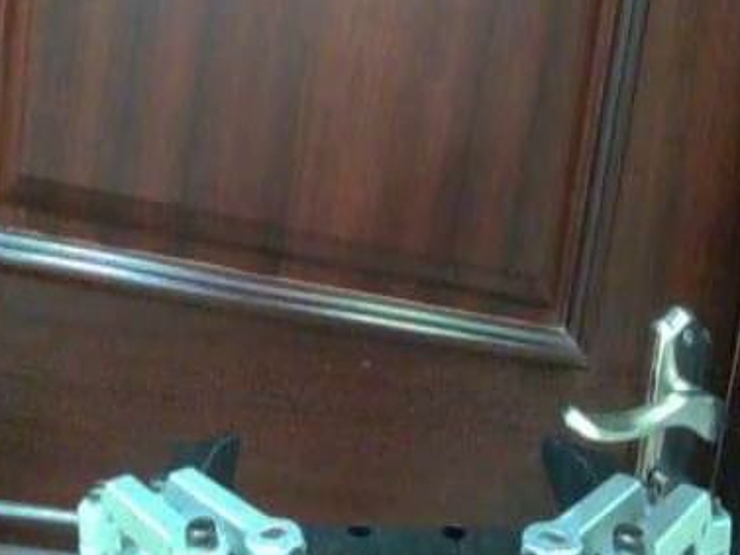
**How far off is pixel (73, 452) from whoever took this picture?
A: 433 mm
B: 199 mm
C: 939 mm**
A

**What distance is pixel (32, 273) from the camera at?
A: 414 mm
B: 229 mm**
A

**Could you estimate how far pixel (368, 124) is from the camera?
A: 427 mm
B: 249 mm**
A

**How far is pixel (542, 504) from where the picture was taken?
A: 319 mm
B: 475 mm
C: 143 mm
D: 214 mm**
B

**Report the depth value at pixel (568, 391).
A: 297 mm
B: 465 mm
C: 190 mm
D: 729 mm**
B

**Range to pixel (715, 97)?
A: 3534 mm
B: 1779 mm
C: 895 mm
D: 451 mm**
D

**Judging from the image, how far is pixel (73, 452) from pixel (32, 273)?
A: 616 mm
B: 95 mm
C: 330 mm
D: 177 mm**
B

**the depth at pixel (686, 428)?
A: 265 mm
B: 455 mm**
B

